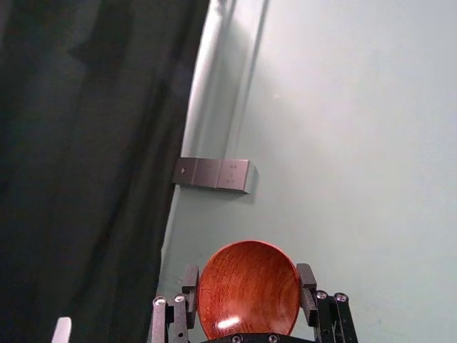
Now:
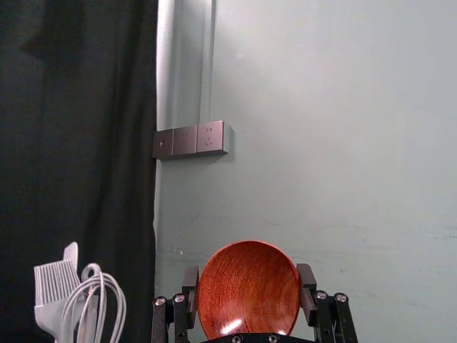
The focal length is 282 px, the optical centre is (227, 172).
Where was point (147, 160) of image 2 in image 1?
[166, 184]
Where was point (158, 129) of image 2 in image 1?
[182, 155]
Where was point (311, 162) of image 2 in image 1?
[334, 222]
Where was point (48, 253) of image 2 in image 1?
[54, 267]
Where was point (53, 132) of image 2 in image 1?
[79, 147]
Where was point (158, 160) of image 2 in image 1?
[177, 186]
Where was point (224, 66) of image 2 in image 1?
[259, 103]
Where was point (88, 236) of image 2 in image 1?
[96, 254]
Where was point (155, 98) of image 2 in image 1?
[184, 124]
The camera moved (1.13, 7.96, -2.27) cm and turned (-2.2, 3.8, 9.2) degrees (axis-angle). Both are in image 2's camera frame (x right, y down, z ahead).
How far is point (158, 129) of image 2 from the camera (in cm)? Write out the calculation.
In image 1: (182, 155)
Lens distortion: small
Corrected for the turn = (182, 155) rotated by (2.2, -3.8, -9.2) degrees = (159, 153)
Shift in y = 153 - 129 = 24 px
Pixels from centre = 153 - 172 = -19 px
Depth = (focal length × move down - pixels from centre × move ahead) / shift = (282 × 7.96 - (-19) × (-2.27)) / 24 = (2244.72 - 43.13) / 24 = 2201.59 / 24 = 91.7 cm
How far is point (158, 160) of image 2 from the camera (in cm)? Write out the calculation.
In image 1: (177, 186)
Lens distortion: small
Corrected for the turn = (177, 186) rotated by (2.2, -3.8, -9.2) degrees = (160, 185)
Shift in y = 185 - 160 = 25 px
Pixels from centre = 185 - 172 = 13 px
Depth = (focal length × move down - pixels from centre × move ahead) / shift = (282 × 7.96 - 13 × (-2.27)) / 25 = (2244.72 - (-29.51)) / 25 = 2274.23 / 25 = 91.0 cm
